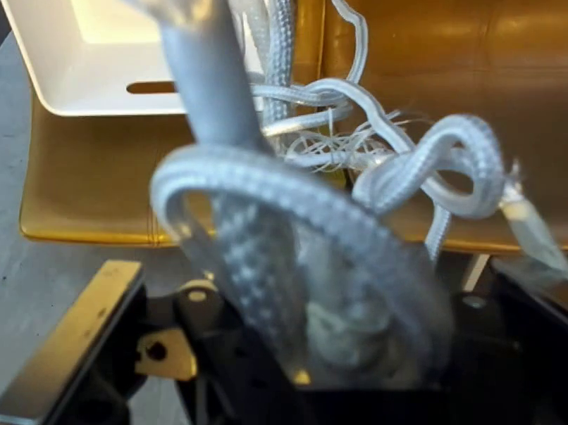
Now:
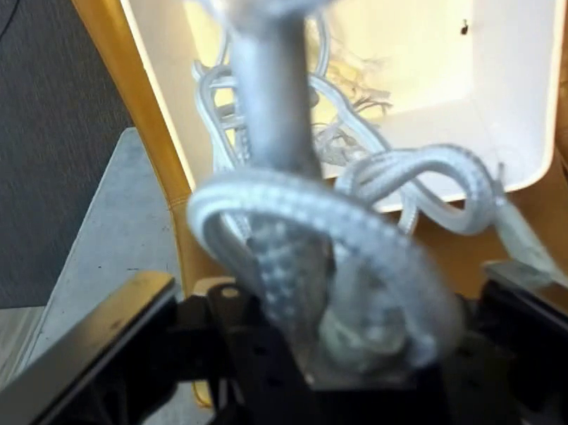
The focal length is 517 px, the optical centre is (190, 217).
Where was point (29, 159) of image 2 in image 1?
out of view
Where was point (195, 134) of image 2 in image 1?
[39, 27]
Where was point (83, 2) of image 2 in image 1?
out of view
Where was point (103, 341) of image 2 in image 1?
on the gripper
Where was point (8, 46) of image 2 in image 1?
out of view
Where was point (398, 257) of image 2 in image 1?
moved
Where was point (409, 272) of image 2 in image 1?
moved
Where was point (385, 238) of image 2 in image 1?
moved
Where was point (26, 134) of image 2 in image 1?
out of view
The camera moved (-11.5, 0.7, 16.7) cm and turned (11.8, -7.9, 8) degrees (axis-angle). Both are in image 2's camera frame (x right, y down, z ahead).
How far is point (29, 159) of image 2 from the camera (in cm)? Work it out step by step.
Match in image 1: out of view, so can't triangulate
Depth by eye ≈ 146.0 cm
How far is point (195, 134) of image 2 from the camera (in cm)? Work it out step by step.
Match in image 1: (39, 27)
Lens distortion: small
Corrected for the turn = (39, 27) rotated by (-11.8, 7.9, -8) degrees = (103, 161)
Disparity in x = 103 − 195 = -92 px
Pixels from centre = 103 − 190 = -87 px
Depth = (focal length × move right − pixels from centre × move ahead) ÷ disparity = (517 × (-11.5) − (-87) × 16.7) ÷ (-92) = (-5945.5 − (-1452.9)) ÷ (-92) = -4492.6 ÷ (-92) = 48.8 cm
